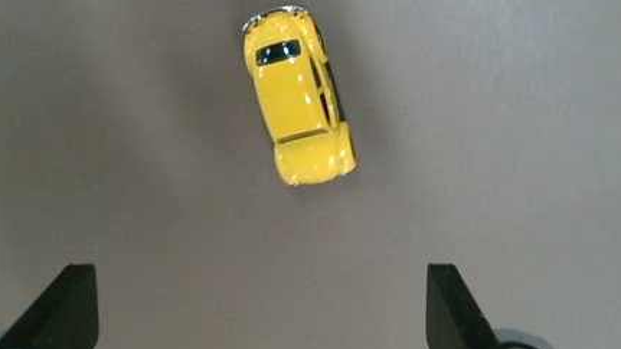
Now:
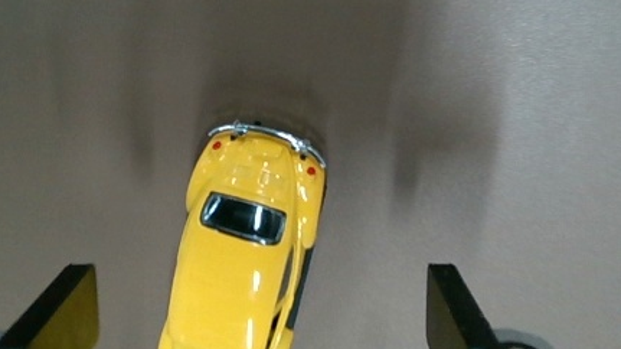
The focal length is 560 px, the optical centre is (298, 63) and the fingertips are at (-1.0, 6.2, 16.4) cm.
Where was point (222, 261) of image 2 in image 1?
[278, 77]
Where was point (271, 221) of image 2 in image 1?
[292, 46]
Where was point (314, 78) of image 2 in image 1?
out of view
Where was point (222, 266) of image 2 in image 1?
[279, 79]
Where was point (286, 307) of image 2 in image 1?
[327, 93]
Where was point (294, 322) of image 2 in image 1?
[344, 114]
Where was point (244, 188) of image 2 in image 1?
[271, 38]
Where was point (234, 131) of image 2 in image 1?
[254, 22]
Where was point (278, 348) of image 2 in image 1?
[338, 124]
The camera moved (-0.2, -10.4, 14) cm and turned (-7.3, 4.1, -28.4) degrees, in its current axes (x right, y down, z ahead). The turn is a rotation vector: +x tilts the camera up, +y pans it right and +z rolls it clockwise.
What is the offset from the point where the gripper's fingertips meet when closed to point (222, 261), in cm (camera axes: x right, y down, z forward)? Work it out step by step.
Same point in image 1: (278, 77)
Lens distortion: small
Without the rotation = (278, 77) rotated by (7.3, -4.1, 28.4) degrees = (252, -13)
Parallax in y = -13 - 261 = -274 px
Pixels from centre = -13 - 63 = -76 px
Depth = (focal length * move down - pixels from centre * move ahead) / parallax = (560 * (-10.4) - (-76) * 14) / (-274) = (-5824 - (-1064)) / (-274) = -4760 / (-274) = 17.4 cm
Right of the camera = (x - centre x) * depth / focal length = (222 - 298) * 17.4 / 560 = -2.4 cm
Down from the camera = (y - centre y) * depth / focal length = (261 - 63) * 17.4 / 560 = 6.2 cm
From the fingertips = (right, down, depth) - fingertips = (-2.4, 6.2, 17.4) - (-1.0, 6.2, 16.4) = (-1.4, 0.0, 1.0) cm
Between the fingers? maybe
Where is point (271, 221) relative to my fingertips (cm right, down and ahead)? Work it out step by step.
Same point in image 1: (292, 46)
Lens distortion: small
Without the rotation = (292, 46) rotated by (7.3, -4.1, 28.4) degrees = (280, -34)
Parallax in y = -34 - 221 = -255 px
Pixels from centre = -34 - 63 = -97 px
Depth = (focal length * move down - pixels from centre * move ahead) / parallax = (560 * (-10.4) - (-97) * 14) / (-255) = (-5824 - (-1358)) / (-255) = -4466 / (-255) = 17.5 cm
Right of the camera = (x - centre x) * depth / focal length = (271 - 298) * 17.5 / 560 = -0.8 cm
Down from the camera = (y - centre y) * depth / focal length = (221 - 63) * 17.5 / 560 = 4.9 cm
From the fingertips = (right, down, depth) - fingertips = (-0.8, 4.9, 17.5) - (-1.0, 6.2, 16.4) = (0.2, -1.3, 1.1) cm
Between the fingers? maybe
